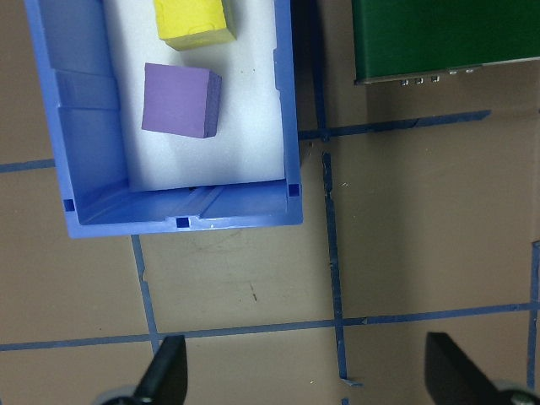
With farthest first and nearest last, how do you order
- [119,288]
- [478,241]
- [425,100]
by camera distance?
[119,288] > [478,241] > [425,100]

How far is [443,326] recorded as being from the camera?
491mm

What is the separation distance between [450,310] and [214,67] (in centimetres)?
40.1

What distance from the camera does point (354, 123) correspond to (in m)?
0.44

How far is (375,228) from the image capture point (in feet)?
1.53

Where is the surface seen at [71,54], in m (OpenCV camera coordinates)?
(-0.174, -0.128, 0.336)

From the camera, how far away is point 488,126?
0.43m

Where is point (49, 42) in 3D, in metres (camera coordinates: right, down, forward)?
(-0.177, -0.127, 0.307)

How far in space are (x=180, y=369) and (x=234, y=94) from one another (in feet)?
1.06

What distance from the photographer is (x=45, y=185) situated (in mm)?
475

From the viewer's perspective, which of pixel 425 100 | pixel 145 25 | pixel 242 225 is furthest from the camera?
pixel 425 100

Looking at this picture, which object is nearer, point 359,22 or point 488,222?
point 359,22

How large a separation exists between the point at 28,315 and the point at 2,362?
9.0 cm

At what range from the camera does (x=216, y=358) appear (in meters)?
0.52

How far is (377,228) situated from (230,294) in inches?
7.89

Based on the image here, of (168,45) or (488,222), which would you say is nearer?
(168,45)

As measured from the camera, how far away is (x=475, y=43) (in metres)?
0.35

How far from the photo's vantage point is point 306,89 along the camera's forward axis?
43.2 cm

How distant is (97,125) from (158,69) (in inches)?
3.30

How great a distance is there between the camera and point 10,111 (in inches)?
17.95

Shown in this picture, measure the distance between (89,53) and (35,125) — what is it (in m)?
0.15

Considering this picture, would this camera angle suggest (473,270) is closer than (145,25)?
No

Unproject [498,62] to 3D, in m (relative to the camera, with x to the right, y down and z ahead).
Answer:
(0.203, -0.127, 0.351)
